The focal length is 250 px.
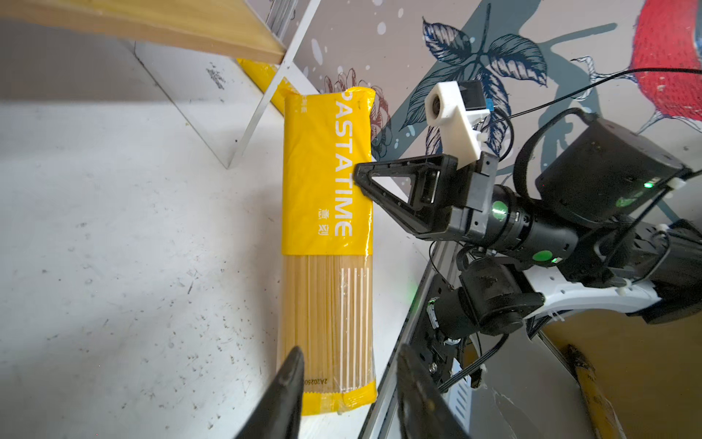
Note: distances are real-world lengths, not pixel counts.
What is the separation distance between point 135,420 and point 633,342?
93.5 cm

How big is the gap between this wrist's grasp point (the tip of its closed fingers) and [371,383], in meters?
0.13

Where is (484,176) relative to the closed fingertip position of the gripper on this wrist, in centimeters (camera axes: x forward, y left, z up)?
(9.5, -10.4, 7.8)

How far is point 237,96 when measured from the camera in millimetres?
429

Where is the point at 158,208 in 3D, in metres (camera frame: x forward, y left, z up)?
(0.248, 0.192, 0.005)

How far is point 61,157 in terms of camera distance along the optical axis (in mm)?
221

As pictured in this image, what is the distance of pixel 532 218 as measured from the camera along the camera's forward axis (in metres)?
0.22

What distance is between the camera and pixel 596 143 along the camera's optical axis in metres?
0.18

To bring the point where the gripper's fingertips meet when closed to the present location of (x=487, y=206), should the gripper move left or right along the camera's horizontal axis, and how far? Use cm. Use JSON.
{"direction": "right", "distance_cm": 10.6}

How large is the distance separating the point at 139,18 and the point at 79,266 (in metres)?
0.17

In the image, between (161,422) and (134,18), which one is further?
(161,422)

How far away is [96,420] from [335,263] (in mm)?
177

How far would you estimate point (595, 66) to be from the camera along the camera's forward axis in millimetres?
444

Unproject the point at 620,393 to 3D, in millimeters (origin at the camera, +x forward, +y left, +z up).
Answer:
(630, -692, -428)

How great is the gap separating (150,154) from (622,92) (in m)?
0.74

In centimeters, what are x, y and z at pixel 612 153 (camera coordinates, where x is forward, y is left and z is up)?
(17.1, -18.2, 3.9)

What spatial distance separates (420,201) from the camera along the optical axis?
0.717 feet

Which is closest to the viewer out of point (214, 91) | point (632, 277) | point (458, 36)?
point (632, 277)

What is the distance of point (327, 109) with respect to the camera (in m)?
0.23

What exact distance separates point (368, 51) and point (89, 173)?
1.986 ft

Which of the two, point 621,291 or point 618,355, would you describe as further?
point 618,355

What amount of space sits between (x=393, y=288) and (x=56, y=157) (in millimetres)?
412

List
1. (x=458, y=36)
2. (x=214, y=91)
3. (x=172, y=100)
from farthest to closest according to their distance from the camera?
(x=458, y=36) → (x=214, y=91) → (x=172, y=100)

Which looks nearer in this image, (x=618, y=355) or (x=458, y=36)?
(x=458, y=36)

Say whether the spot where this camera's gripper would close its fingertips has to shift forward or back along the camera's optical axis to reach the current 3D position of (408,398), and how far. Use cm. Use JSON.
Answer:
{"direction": "back", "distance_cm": 1.9}

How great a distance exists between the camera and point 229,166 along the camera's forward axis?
326 millimetres

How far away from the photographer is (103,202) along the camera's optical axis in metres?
0.22
